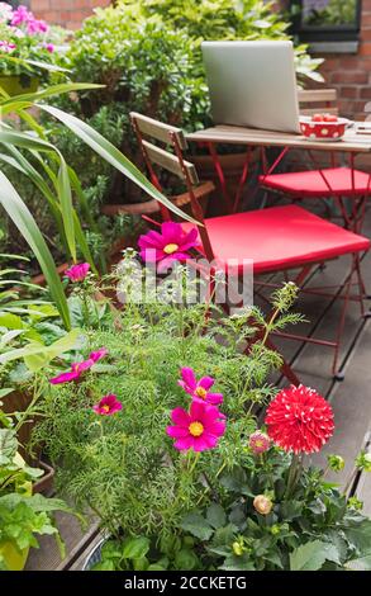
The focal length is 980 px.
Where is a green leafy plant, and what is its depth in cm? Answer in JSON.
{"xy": [147, 401], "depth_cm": 177.2}
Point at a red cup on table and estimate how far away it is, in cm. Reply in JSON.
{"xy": [323, 127], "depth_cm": 257.4}
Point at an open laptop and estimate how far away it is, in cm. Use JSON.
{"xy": [252, 84], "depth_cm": 264.8}
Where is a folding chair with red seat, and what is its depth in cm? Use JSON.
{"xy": [255, 227], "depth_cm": 262.7}
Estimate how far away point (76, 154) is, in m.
2.827
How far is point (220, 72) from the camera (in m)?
2.742
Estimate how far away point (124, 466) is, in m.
1.727
